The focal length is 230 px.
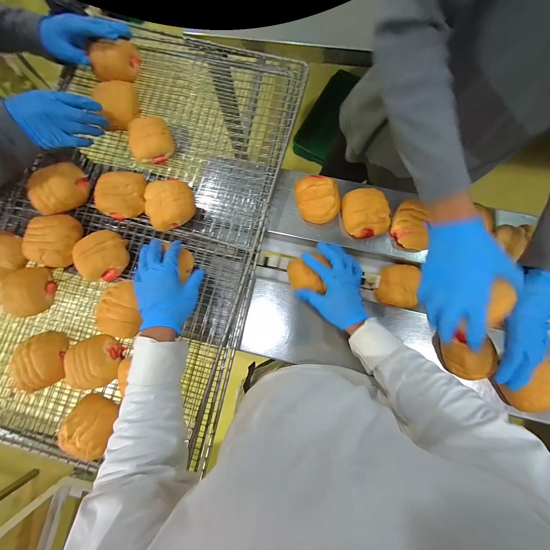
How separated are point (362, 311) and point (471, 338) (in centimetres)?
15.6

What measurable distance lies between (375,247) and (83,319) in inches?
25.15

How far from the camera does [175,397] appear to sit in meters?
0.34

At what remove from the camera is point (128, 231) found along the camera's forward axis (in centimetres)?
48.3

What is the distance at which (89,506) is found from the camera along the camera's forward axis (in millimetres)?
249

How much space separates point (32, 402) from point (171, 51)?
2.644 feet

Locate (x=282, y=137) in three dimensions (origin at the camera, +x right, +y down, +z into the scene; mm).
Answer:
(16, -302, 507)

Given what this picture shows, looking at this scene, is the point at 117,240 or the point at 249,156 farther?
the point at 249,156

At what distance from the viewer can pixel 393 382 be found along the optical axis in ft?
1.16

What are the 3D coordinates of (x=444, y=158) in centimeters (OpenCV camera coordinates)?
(22.4, -15.4, 30.6)

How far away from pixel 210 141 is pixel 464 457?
66.2 cm

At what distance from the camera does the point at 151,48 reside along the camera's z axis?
0.53 metres

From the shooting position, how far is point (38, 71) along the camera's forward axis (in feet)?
4.54

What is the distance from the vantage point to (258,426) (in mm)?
282

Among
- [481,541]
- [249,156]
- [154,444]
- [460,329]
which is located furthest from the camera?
[249,156]

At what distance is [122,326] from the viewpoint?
0.42 meters

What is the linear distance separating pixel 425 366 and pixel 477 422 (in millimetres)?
83

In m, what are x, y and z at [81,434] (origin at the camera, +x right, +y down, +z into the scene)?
(-0.311, 0.256, 0.373)

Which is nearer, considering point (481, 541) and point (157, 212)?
point (481, 541)

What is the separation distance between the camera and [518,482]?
0.21m

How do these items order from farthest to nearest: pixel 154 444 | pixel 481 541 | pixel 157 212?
1. pixel 157 212
2. pixel 154 444
3. pixel 481 541

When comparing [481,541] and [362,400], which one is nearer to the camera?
[481,541]

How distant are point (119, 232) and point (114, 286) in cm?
13.6
